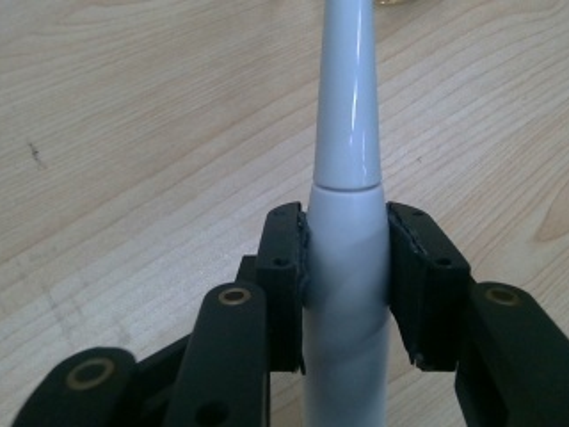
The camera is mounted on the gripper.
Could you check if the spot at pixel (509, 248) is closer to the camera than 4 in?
no
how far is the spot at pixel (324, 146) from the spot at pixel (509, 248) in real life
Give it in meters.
0.138
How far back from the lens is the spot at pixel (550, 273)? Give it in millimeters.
177
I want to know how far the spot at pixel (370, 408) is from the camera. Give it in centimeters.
9.5
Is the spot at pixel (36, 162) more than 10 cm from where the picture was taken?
yes
